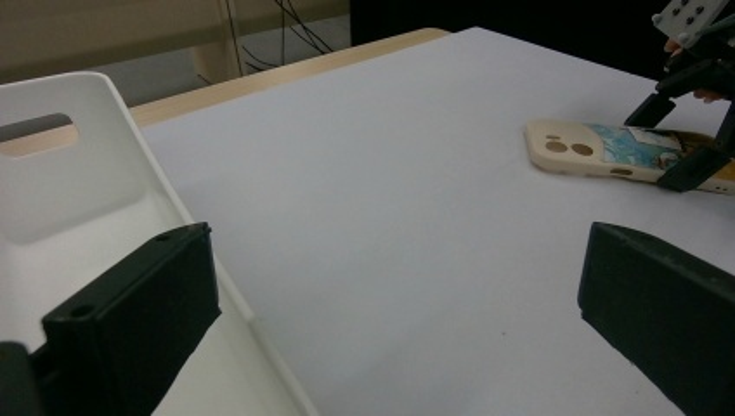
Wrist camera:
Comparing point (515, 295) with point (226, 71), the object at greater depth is point (226, 71).
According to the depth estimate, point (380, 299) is two hundred twenty-four millimetres from the camera.
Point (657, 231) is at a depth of two hundred seventy-four millimetres.
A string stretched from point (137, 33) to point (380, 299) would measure one thousand six hundred thirty-one millimetres.
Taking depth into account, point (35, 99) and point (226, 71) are one thousand seven hundred one millimetres apart.
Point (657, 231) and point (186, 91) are two thousand one hundred sixty-nine millimetres apart.
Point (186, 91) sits one thousand nine hundred eighty-three millimetres from the camera.
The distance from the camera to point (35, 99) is two hundred sixteen millimetres.
